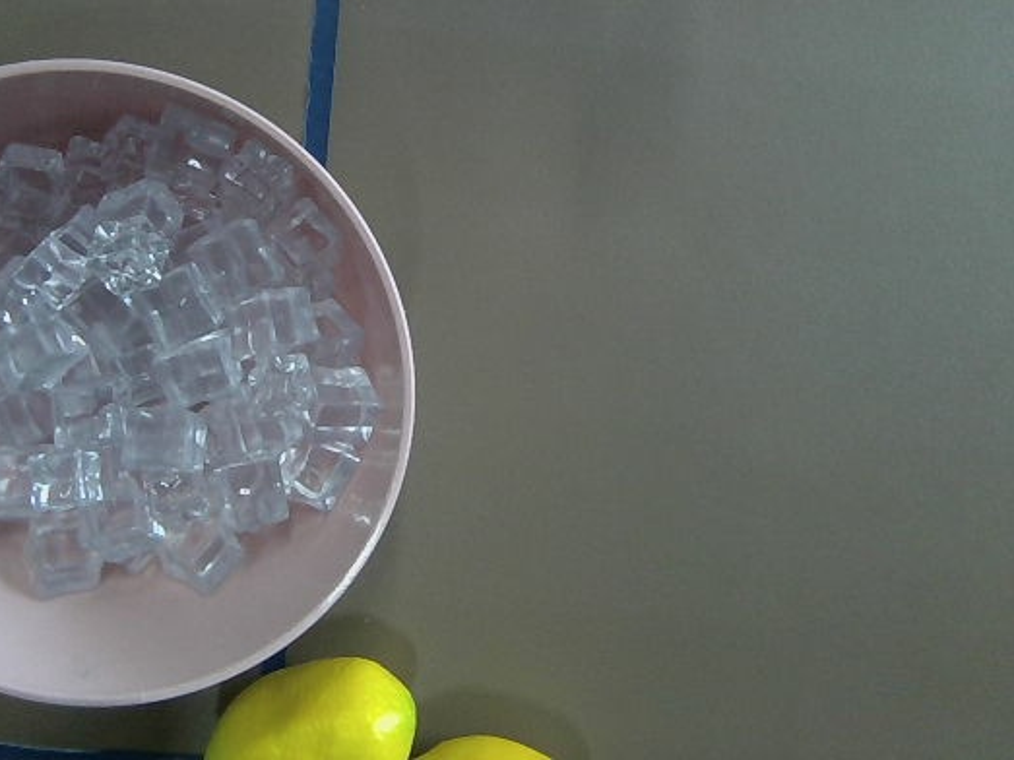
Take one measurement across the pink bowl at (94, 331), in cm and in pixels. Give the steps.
Real size ≈ 19.9 cm
Opposite edges: (94, 61), (94, 704)
Size in the image = 704 - 61 = 643 px
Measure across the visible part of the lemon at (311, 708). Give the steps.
Real size ≈ 7.5 cm
Opposite edges: (227, 708), (413, 708)
Size in the image = 413 - 227 = 186 px
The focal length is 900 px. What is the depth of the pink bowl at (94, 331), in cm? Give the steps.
Distance = focal length · real size / size in the image = 900 · 19.9 / 643 = 27.9 cm
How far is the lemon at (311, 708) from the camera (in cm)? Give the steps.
Distance = focal length · real size / size in the image = 900 · 7.5 / 186 = 36.3 cm
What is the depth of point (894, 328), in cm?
37.4
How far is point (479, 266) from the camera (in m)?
0.368
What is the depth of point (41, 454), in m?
0.316
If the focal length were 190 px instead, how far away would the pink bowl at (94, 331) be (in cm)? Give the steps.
Distance = focal length · real size / size in the image = 190 · 19.9 / 643 = 5.9 cm
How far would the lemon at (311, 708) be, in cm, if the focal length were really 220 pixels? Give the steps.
Distance = focal length · real size / size in the image = 220 · 7.5 / 186 = 8.9 cm
